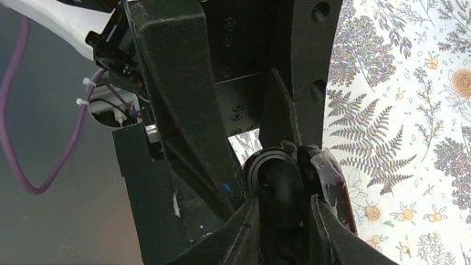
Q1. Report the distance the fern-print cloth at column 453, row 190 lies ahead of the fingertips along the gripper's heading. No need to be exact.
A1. approximately 7 in

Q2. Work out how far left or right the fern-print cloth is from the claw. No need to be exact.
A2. 8 in to the right

